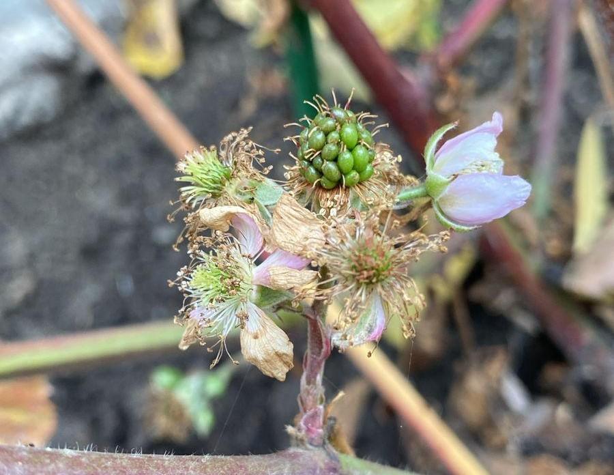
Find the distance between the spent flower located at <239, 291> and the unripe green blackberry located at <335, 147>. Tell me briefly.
Roughly 2.6 cm.
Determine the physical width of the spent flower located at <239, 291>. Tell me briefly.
The spent flower located at <239, 291>: about 2.1 cm.
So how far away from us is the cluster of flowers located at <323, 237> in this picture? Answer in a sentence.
It's 14.1 cm away.
